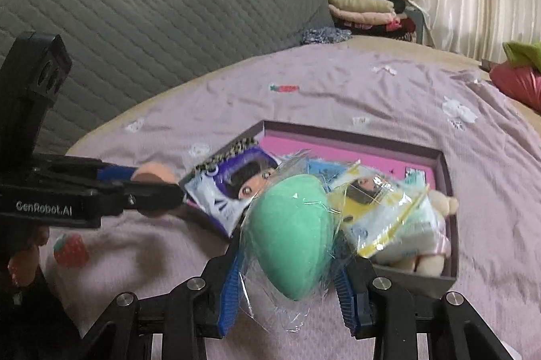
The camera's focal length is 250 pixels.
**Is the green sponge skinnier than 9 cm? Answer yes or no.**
Yes

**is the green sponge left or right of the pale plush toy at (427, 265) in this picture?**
Left

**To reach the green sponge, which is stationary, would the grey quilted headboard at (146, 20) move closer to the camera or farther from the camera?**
Closer

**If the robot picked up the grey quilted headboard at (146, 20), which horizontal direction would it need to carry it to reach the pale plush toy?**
Right

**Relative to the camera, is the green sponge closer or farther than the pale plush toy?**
Closer

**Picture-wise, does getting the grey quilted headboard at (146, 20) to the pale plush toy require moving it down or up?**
Down

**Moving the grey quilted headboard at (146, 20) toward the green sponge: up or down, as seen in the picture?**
Down

